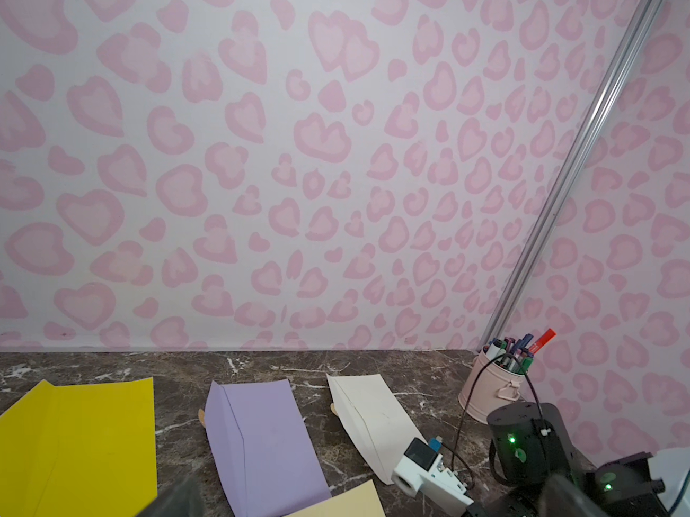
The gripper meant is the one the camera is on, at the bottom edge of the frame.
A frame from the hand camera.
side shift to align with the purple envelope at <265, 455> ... left 13 cm
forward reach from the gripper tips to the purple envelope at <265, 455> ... 26 cm
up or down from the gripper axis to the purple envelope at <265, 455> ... down
